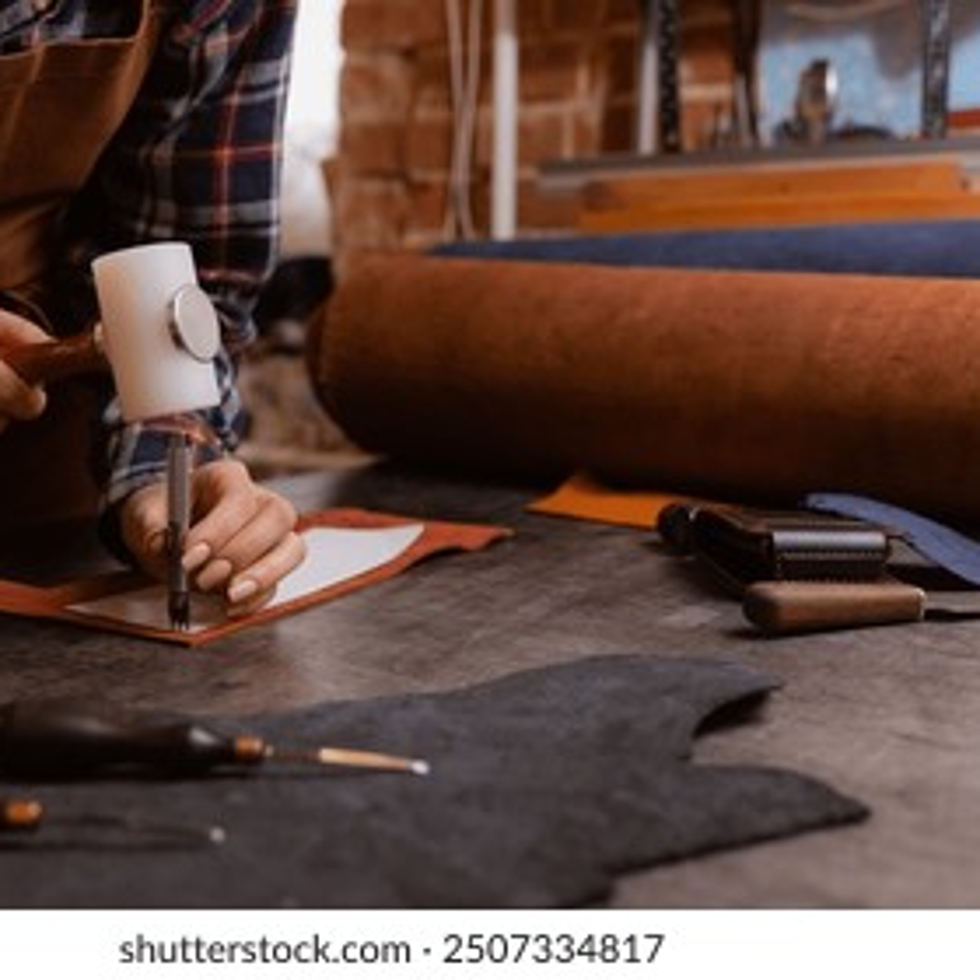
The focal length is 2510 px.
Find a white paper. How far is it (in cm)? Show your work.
Location: (295, 586)
Opposite edges: (68, 610), (421, 533)
Size in the image = √((421 − 68)² + (610 − 533)²) = 361 px
Actual size ≈ 18.1 cm
Depth = focal length × actual size / size in the image = 2510 × 18.1 / 361 = 125.8 cm
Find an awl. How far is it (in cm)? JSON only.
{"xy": [866, 603], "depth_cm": 111.8}
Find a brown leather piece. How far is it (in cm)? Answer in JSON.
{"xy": [131, 579], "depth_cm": 122.4}
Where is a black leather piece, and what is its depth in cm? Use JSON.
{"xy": [435, 831], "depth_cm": 86.3}
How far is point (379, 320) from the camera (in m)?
1.592
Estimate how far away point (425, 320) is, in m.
1.567
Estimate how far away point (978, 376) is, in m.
1.318
